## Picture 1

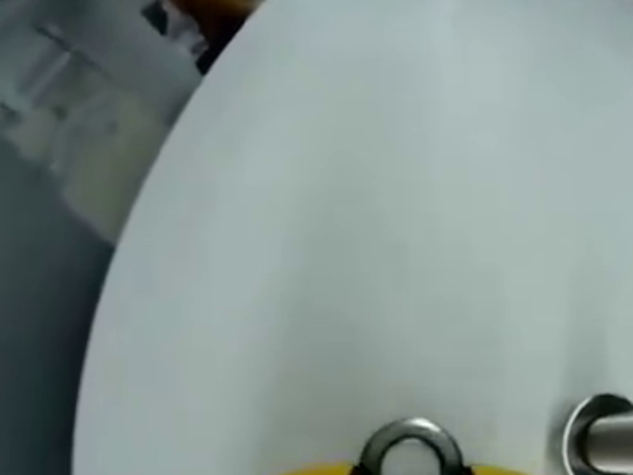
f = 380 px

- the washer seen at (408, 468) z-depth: 106 mm
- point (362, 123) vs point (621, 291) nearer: point (621, 291)
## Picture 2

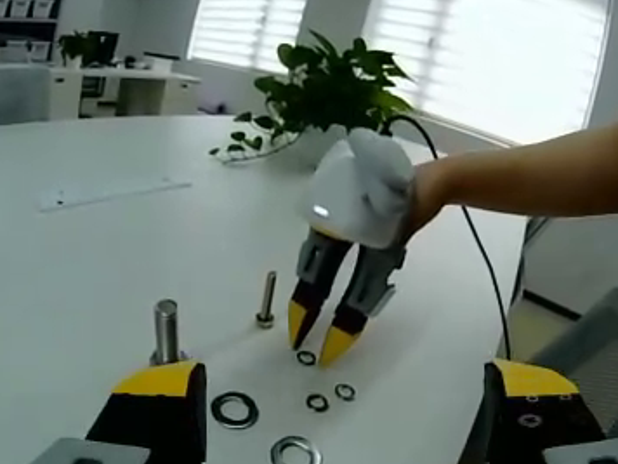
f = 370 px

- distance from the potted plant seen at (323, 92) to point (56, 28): 4539 mm
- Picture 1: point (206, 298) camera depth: 158 mm
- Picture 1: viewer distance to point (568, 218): 137 mm
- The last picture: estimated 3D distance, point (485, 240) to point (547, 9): 2083 mm
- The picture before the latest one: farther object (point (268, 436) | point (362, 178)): point (362, 178)
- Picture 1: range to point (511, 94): 181 mm
